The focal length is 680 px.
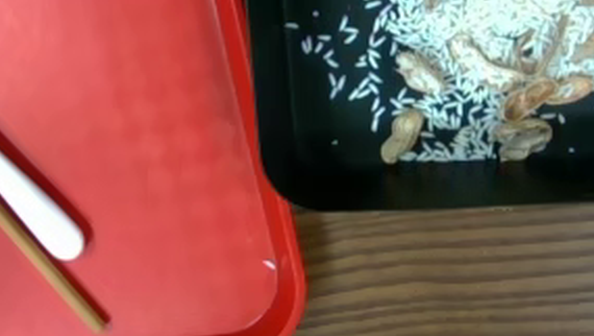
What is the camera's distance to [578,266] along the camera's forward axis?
12.32 inches

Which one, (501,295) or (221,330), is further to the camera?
(221,330)

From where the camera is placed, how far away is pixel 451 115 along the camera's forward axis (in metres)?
0.301

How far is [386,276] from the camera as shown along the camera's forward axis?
325mm

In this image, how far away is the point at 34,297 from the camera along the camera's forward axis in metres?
0.353

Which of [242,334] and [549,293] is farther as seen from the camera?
[242,334]

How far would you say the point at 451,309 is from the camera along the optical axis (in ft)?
1.067

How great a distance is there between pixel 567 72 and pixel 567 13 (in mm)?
24

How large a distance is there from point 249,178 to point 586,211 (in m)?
0.150

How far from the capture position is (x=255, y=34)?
11.35 inches

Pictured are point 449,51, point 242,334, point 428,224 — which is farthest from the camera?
point 242,334

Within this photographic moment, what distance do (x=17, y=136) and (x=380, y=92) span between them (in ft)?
0.593

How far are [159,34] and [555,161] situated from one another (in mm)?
184

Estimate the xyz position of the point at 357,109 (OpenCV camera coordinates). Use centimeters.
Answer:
(2.6, -2.6, 30.6)

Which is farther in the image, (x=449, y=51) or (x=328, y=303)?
(x=328, y=303)

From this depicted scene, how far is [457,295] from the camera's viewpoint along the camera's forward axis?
323 millimetres

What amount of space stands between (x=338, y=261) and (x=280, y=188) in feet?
0.191

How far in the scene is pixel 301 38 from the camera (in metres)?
0.301

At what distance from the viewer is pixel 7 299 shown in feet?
1.167

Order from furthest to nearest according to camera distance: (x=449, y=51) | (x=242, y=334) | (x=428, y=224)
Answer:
(x=242, y=334) → (x=428, y=224) → (x=449, y=51)

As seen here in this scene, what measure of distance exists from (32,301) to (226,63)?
0.168 meters

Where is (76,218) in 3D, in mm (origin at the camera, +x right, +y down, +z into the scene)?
(-113, 26, 338)

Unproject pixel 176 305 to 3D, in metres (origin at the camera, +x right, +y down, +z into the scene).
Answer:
(-0.062, 0.070, 0.343)
